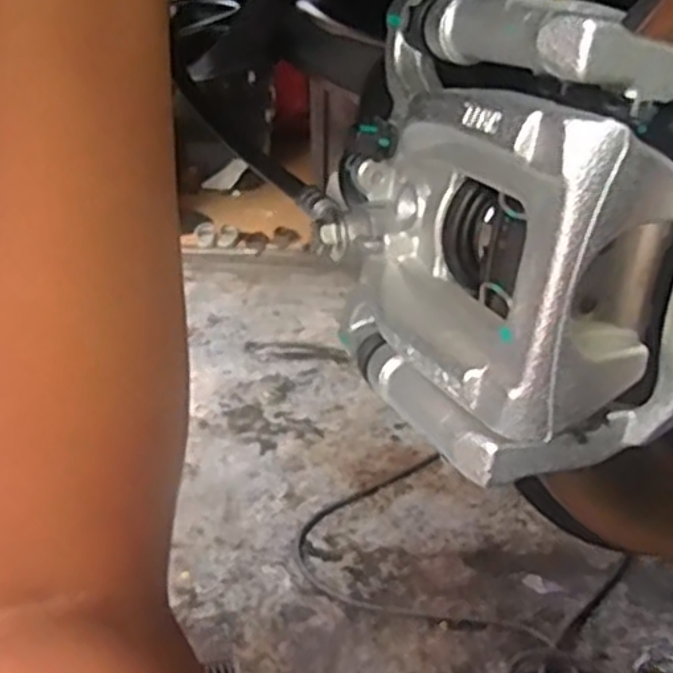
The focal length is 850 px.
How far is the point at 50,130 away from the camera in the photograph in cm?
23.0

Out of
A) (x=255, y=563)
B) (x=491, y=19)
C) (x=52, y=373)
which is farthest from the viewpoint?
(x=255, y=563)

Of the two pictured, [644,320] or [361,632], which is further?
[361,632]

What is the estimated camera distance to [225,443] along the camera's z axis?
2.872m

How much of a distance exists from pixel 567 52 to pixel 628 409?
0.411 ft

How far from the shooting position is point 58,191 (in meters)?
0.233

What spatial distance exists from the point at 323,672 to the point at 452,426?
1.878 meters

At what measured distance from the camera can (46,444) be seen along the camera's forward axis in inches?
9.14

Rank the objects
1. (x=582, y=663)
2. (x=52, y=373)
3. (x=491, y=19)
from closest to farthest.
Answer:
(x=52, y=373)
(x=491, y=19)
(x=582, y=663)

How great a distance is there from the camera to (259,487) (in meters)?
2.592

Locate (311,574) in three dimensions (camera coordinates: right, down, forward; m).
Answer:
(-0.068, 0.633, 2.266)

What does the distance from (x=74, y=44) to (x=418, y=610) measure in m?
2.131

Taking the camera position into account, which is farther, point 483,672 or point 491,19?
point 483,672

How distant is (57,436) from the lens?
0.767 feet

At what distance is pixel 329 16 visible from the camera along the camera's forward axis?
49.26 inches

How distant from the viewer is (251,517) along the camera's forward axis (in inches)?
97.00

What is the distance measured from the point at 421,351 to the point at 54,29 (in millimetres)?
154

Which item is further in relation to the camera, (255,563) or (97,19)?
(255,563)

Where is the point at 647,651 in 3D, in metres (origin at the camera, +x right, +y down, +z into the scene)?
(0.731, 0.742, 2.054)

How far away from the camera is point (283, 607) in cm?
215.4

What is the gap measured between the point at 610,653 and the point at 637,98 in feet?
6.700

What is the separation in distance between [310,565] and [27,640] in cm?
214.7

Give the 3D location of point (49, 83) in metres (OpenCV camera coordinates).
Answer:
(-0.079, -0.070, 0.228)
